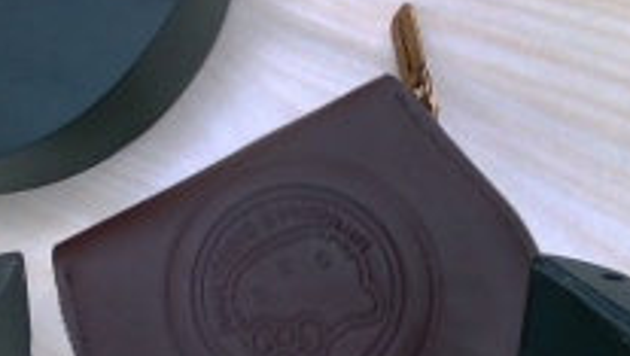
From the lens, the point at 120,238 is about 15.5 cm away.
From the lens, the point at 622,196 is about 18.1 cm away.
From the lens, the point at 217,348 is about 14.6 cm away.
